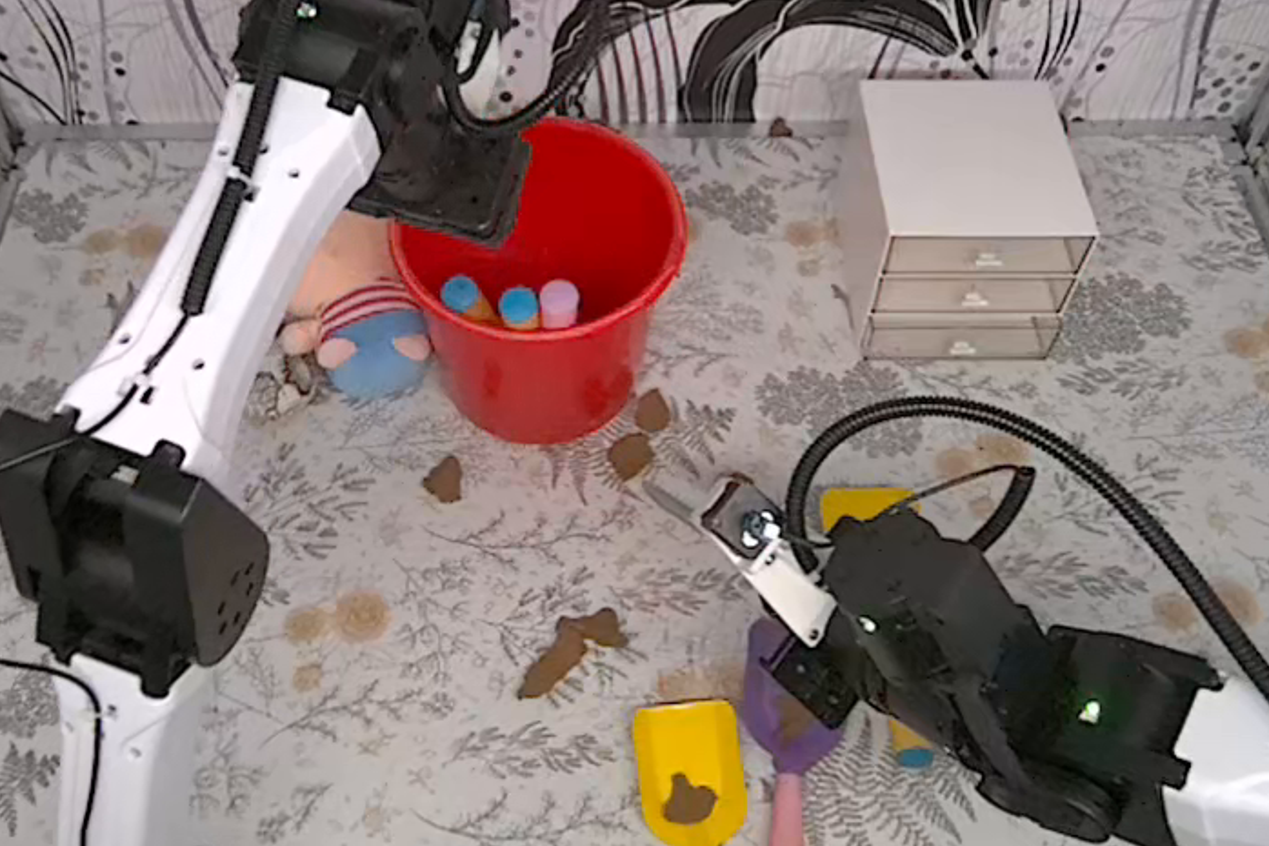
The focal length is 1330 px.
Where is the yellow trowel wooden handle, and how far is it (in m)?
(691, 755), 0.863 m
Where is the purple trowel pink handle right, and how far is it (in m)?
(786, 734), 0.874 m
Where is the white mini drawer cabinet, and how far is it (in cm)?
(969, 224), 97.2 cm
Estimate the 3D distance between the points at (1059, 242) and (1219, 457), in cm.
20.4
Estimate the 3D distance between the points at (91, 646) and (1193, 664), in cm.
48.4
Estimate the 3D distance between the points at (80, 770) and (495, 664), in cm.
35.5
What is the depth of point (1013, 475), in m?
0.648
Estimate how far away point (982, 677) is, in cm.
58.6
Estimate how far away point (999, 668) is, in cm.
59.3
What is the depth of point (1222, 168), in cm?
121.5
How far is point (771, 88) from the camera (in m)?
1.243
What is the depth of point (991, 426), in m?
0.614
